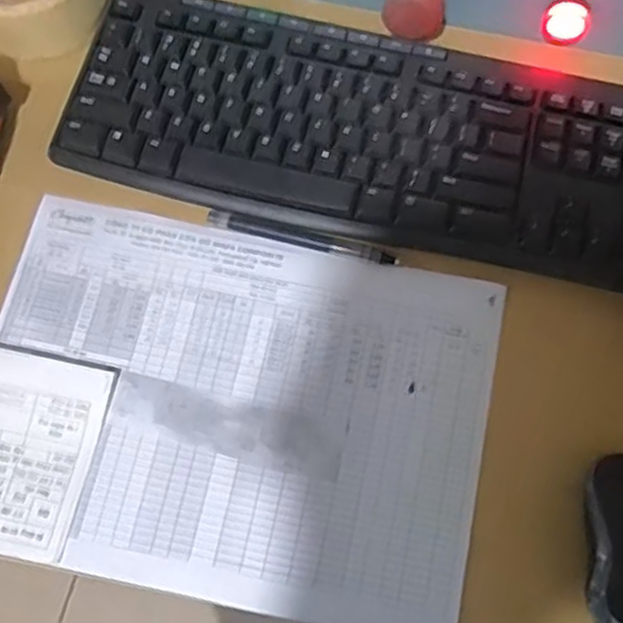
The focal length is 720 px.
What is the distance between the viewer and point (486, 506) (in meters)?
0.40

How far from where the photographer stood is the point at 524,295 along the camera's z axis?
434mm

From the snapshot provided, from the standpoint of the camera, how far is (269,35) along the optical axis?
0.47 metres

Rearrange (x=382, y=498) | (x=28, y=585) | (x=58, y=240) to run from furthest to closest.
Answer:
1. (x=28, y=585)
2. (x=58, y=240)
3. (x=382, y=498)

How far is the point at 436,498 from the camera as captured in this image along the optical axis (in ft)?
1.33

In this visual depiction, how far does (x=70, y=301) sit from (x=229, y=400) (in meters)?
0.11

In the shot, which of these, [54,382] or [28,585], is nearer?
[54,382]

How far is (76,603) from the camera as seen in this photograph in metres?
1.37

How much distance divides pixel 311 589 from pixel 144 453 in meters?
0.12

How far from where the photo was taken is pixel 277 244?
44.5 centimetres

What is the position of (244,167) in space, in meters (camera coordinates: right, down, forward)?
(-0.041, -0.089, 0.445)

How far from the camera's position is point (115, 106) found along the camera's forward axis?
1.495ft

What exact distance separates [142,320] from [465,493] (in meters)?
0.21

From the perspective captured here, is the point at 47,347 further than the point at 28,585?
No

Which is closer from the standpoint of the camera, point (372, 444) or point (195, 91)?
point (372, 444)

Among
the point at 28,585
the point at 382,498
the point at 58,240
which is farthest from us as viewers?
the point at 28,585

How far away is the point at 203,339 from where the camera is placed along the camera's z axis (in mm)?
433

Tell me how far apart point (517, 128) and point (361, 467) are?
0.757 ft

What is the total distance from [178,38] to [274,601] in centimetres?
34.9

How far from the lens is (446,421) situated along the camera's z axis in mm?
416

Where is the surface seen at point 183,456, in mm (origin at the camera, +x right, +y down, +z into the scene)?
(-72, 82, 414)

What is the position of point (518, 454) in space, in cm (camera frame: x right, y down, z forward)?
(11.9, 8.2, 41.0)

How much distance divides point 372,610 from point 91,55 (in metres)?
0.38
